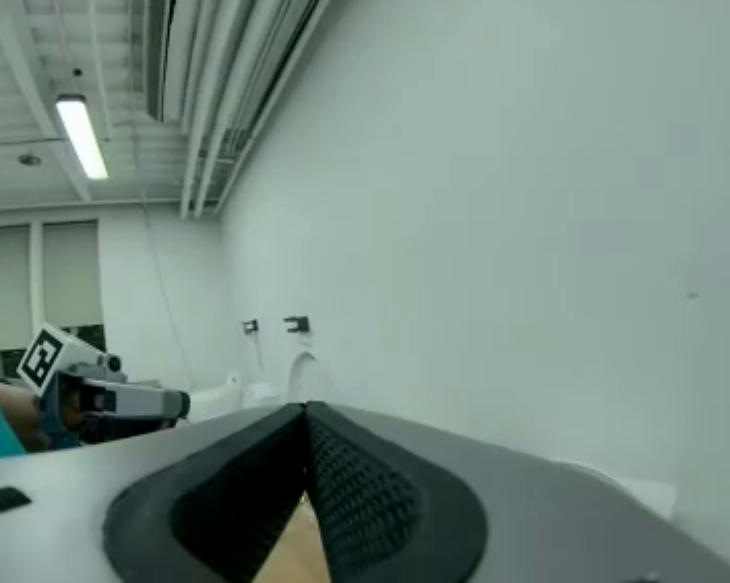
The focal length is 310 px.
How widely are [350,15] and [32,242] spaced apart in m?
4.137

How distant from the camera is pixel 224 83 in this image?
5.035ft

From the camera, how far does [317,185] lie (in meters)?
1.532

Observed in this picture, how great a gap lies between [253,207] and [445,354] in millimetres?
2054

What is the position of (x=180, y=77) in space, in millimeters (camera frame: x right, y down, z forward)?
(-1110, -1328, 1433)

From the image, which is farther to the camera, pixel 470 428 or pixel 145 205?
pixel 145 205

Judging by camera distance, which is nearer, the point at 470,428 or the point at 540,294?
the point at 540,294

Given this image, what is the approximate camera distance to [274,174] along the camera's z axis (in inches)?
78.23

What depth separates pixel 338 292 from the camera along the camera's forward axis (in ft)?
5.025

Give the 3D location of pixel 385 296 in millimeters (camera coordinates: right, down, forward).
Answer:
(83, 21, 1249)

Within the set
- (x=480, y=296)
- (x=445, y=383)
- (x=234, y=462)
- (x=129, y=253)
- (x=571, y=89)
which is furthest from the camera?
(x=129, y=253)

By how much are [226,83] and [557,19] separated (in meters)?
1.767

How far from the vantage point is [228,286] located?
350.4 centimetres

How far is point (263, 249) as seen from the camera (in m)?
2.308

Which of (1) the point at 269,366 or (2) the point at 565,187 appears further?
(1) the point at 269,366

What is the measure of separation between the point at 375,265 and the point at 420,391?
20.20 inches

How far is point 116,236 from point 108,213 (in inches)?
12.96

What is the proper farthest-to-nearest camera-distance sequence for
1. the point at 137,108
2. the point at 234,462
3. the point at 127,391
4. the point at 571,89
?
the point at 137,108 > the point at 571,89 > the point at 127,391 > the point at 234,462

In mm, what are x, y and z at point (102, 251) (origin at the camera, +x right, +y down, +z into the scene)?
(-3087, -400, 2861)

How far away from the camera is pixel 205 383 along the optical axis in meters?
3.328

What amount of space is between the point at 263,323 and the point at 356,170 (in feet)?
5.670

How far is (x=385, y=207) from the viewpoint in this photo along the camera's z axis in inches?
45.88

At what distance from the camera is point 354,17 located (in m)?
1.064
